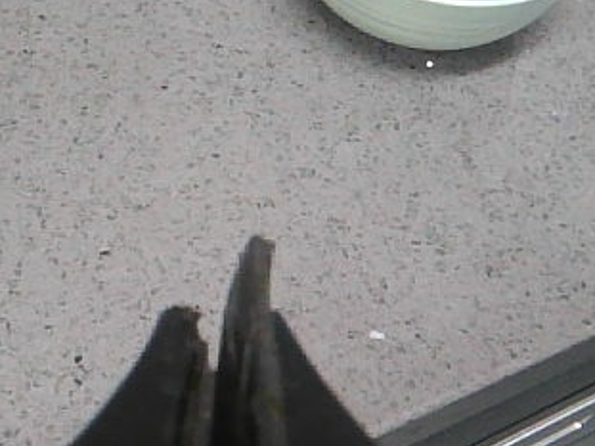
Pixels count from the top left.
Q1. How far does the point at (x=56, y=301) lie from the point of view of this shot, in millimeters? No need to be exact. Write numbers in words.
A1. Three hundred twenty-six millimetres

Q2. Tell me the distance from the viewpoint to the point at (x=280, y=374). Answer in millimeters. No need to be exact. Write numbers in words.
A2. One hundred two millimetres

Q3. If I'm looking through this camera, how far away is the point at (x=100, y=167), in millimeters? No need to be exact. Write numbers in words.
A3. Three hundred fifty-eight millimetres

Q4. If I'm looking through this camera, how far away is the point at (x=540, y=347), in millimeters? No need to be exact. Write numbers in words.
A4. Three hundred forty-six millimetres

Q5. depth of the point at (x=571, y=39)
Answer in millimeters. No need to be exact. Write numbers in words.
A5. Four hundred thirty-four millimetres

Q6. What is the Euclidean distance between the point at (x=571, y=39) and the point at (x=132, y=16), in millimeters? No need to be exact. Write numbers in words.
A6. One hundred ninety-eight millimetres

